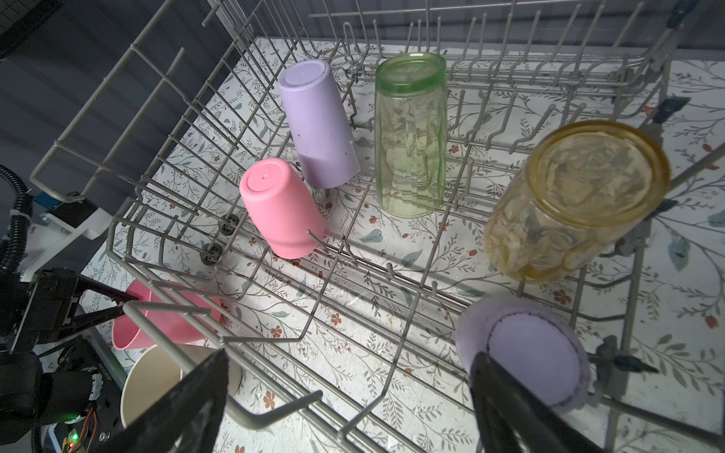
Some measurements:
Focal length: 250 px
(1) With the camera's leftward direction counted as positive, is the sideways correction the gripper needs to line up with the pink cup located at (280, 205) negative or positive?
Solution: positive
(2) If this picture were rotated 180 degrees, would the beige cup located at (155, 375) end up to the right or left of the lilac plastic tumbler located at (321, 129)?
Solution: right
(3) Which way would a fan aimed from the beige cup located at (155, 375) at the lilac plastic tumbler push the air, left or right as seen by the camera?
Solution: right
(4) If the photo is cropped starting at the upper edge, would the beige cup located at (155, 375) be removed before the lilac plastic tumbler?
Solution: no
